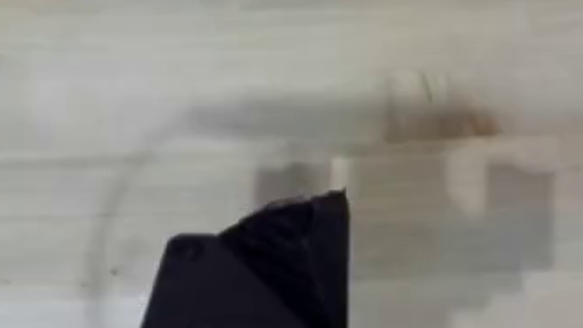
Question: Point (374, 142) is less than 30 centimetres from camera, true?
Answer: Nope

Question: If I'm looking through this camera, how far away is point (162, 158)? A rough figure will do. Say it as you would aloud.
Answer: Forty-three centimetres

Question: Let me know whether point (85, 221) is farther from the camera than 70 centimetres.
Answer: Nope

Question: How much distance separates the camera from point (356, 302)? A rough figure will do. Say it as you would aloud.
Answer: Forty-two centimetres

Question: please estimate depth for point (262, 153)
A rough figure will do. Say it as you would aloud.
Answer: Forty-two centimetres

